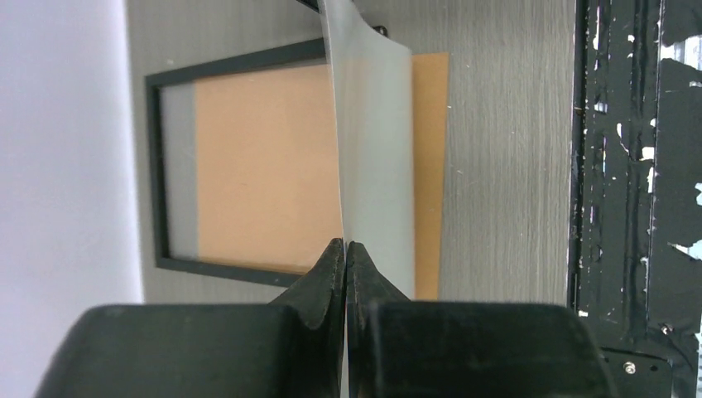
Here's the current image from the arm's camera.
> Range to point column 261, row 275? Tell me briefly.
Point column 261, row 275 sits about 56.0cm away.
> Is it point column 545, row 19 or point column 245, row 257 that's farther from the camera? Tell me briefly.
My answer is point column 245, row 257.
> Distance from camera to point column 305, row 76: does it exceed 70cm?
No
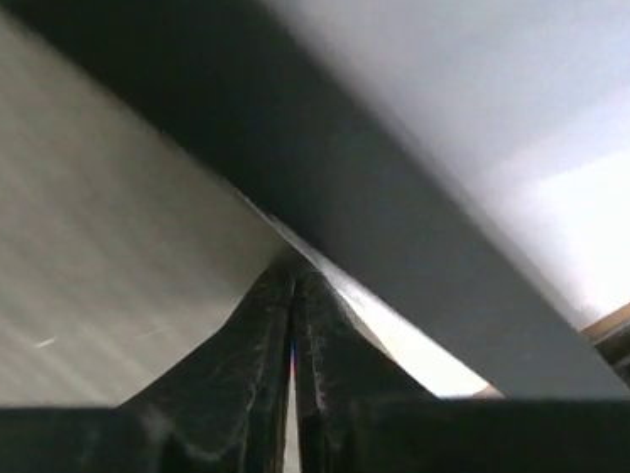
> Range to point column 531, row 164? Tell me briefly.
Point column 531, row 164 sits about 14.7cm away.
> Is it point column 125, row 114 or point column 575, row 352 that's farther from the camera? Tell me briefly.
My answer is point column 575, row 352.
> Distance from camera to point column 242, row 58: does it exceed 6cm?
Yes
